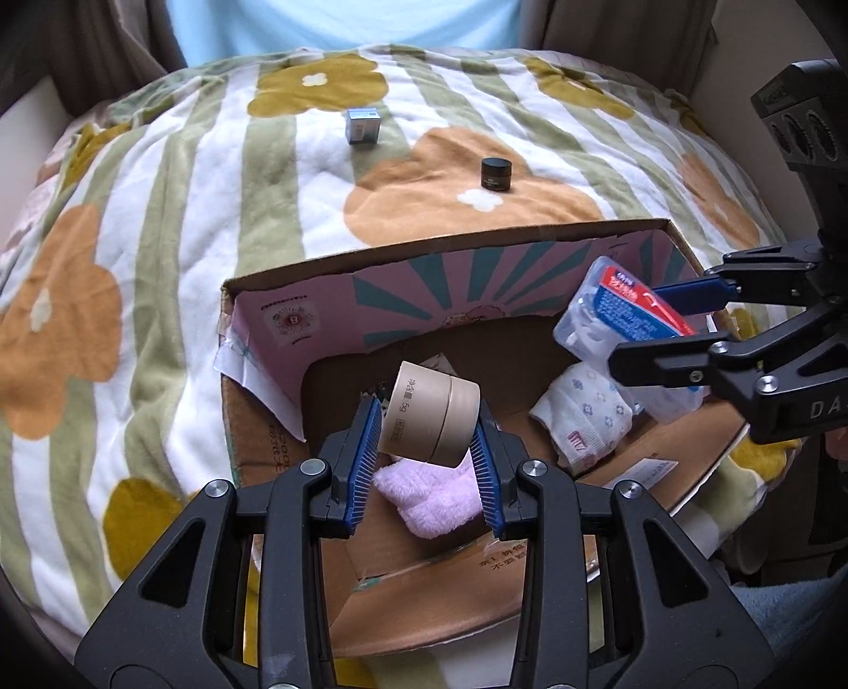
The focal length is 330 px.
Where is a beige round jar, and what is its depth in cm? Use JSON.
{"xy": [432, 422], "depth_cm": 9.9}
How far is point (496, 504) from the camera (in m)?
0.071
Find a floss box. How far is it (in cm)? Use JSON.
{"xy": [618, 317], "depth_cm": 12.0}
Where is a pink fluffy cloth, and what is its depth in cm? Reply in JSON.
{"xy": [430, 495], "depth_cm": 16.1}
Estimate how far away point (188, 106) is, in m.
0.376
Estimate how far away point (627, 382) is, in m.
0.112
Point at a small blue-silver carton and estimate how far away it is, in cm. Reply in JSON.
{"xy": [363, 127], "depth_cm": 34.0}
